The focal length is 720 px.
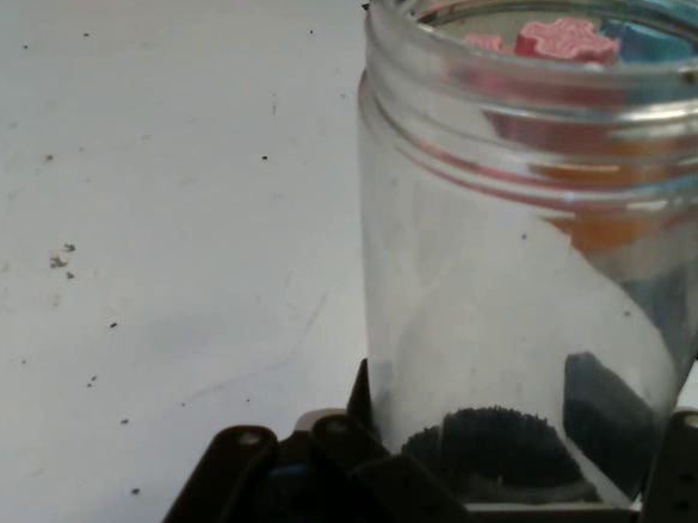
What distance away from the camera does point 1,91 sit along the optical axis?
460mm

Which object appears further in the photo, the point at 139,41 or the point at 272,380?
the point at 139,41

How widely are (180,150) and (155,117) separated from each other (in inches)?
1.65

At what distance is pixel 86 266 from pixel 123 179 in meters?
0.069

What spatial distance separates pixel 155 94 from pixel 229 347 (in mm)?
224

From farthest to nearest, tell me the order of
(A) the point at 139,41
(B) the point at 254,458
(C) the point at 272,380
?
(A) the point at 139,41 → (C) the point at 272,380 → (B) the point at 254,458

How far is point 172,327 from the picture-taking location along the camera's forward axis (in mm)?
301

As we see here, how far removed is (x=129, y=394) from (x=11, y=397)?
4.5 centimetres

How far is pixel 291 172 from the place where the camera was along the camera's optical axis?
385mm

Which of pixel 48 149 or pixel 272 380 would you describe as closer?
pixel 272 380

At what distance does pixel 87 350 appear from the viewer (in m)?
0.293

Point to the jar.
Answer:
(525, 256)

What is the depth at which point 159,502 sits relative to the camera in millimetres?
241

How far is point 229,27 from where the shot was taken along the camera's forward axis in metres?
0.522

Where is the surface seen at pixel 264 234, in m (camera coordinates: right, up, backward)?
(-0.041, 0.013, -0.346)

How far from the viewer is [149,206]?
0.364m

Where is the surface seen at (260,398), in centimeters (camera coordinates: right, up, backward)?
(-3.3, -5.2, -27.2)

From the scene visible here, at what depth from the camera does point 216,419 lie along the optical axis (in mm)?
265
